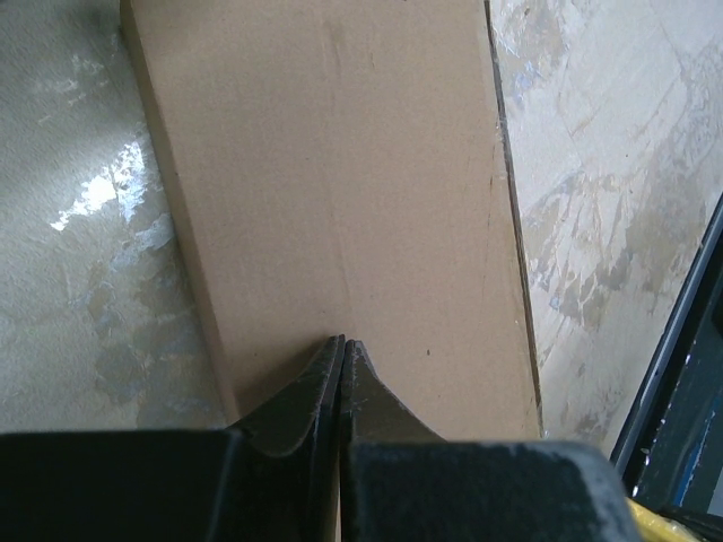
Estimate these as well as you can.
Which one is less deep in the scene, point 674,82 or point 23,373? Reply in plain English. That would be point 23,373.
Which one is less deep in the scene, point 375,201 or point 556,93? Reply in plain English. That would be point 375,201.
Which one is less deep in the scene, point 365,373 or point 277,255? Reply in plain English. That would be point 365,373.
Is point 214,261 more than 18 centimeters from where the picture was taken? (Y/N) N
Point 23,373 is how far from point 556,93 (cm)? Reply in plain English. 27.9 centimeters
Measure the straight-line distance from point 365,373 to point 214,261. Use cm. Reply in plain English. Close to 6.3 centimeters.
